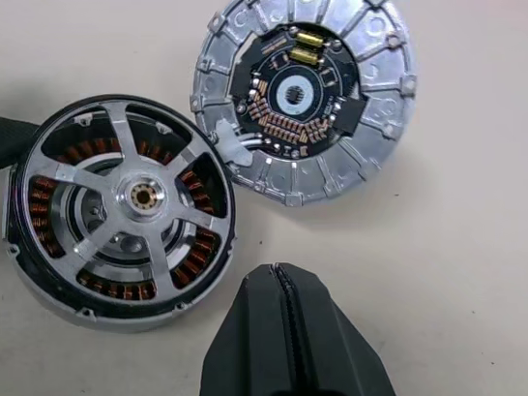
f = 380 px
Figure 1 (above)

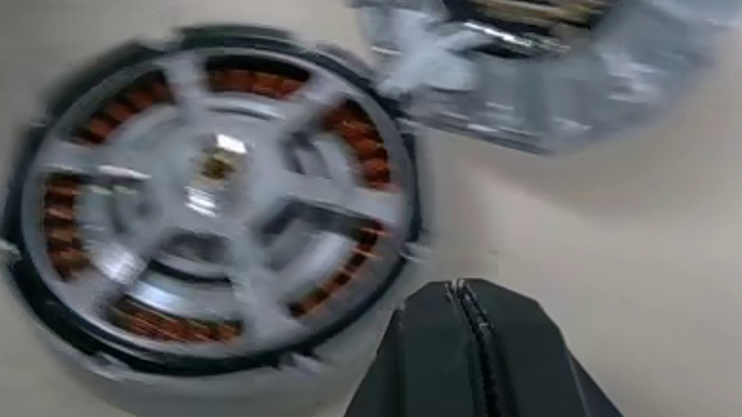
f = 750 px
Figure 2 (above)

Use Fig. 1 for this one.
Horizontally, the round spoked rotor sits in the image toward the left.
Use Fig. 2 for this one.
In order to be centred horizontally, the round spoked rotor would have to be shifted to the right.
